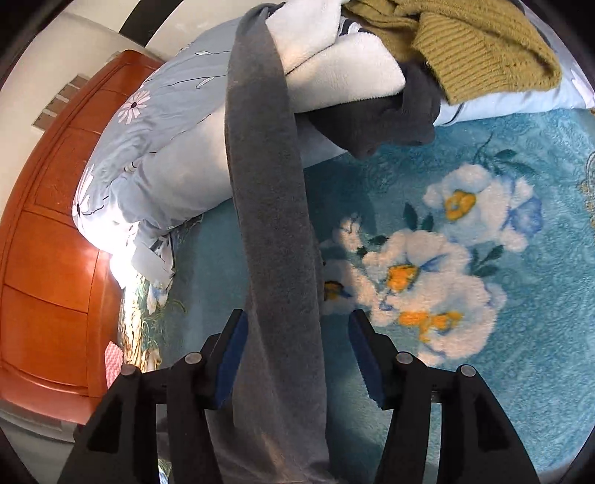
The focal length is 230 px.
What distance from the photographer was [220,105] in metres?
0.422

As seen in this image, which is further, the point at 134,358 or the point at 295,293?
the point at 134,358

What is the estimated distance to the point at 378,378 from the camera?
0.232ft

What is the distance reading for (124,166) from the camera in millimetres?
369

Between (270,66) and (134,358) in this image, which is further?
(134,358)

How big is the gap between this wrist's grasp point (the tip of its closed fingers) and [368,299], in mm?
67

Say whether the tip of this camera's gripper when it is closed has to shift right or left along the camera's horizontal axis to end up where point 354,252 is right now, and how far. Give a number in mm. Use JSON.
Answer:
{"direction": "right", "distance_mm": 47}

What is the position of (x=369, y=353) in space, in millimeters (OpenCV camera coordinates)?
(29, 39, 82)

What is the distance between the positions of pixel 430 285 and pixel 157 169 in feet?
1.224

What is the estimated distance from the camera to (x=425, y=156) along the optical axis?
0.163 metres

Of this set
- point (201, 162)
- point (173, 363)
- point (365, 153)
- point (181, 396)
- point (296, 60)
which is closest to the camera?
point (181, 396)

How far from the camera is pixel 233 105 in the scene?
110 millimetres

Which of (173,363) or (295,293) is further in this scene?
(173,363)

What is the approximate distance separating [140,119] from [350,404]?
0.753 m

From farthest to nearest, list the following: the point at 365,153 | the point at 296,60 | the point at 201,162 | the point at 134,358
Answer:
1. the point at 134,358
2. the point at 201,162
3. the point at 365,153
4. the point at 296,60

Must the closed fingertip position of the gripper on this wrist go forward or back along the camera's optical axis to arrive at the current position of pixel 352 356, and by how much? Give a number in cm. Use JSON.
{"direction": "forward", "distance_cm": 3.2}

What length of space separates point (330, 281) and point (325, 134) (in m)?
0.128

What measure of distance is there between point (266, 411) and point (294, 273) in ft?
0.536

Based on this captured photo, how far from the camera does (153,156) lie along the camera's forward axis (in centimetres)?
28.8

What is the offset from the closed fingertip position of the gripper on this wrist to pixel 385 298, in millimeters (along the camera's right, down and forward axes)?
(65, -4, 30)

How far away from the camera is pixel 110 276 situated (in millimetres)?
596

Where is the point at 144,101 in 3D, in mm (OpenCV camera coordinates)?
(-468, -474, 459)

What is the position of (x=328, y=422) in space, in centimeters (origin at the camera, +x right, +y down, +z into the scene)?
(2.7, 13.9, 15.1)

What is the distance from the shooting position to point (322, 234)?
0.696ft

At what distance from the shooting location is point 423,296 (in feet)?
0.466

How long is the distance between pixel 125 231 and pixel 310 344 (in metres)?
0.523

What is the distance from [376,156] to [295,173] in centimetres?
12.4
